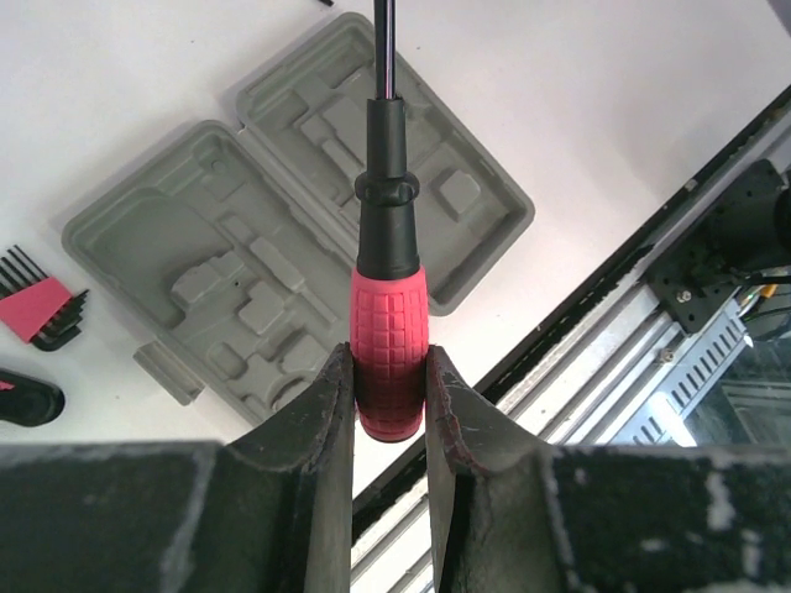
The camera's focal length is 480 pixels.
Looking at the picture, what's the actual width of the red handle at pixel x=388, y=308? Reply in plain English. About 0.020 meters, judging by the image.
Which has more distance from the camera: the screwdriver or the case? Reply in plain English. The case is the farther one.
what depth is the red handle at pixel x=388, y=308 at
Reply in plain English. Roughly 0.122 meters.
